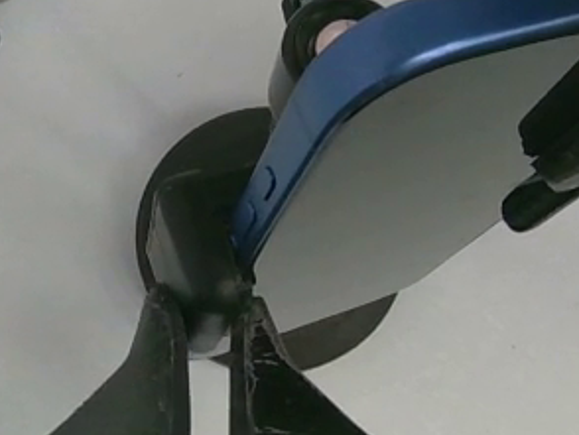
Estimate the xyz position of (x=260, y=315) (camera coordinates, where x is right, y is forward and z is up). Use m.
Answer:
(-0.005, 0.127, -0.016)

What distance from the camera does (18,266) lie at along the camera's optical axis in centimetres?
31.5

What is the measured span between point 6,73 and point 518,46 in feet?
0.960

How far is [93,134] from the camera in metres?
0.332

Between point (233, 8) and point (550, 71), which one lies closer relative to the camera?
point (550, 71)

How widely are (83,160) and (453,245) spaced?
190 millimetres

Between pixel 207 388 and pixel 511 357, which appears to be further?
pixel 511 357

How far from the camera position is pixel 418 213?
5.82 inches

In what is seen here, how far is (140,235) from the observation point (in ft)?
1.059

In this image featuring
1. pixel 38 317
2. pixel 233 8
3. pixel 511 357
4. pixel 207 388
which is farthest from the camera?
pixel 233 8

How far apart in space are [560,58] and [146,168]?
253mm

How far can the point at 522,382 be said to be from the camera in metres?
0.329

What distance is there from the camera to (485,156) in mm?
129

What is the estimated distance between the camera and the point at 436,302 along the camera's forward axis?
33.3cm

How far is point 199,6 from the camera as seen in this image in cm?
35.2

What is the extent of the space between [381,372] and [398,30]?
0.834 feet

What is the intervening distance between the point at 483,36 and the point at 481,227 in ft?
0.359

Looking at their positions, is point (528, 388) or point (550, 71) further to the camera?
point (528, 388)

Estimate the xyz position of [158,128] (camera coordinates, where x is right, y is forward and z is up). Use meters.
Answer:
(-0.058, 0.336, 0.039)

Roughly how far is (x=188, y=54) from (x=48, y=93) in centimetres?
6.5

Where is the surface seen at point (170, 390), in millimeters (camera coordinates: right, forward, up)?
(-15, 94, -21)

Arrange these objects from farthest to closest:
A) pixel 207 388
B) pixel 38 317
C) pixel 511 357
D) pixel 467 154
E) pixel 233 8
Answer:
pixel 233 8
pixel 511 357
pixel 38 317
pixel 467 154
pixel 207 388

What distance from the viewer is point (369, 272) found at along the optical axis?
0.592 ft
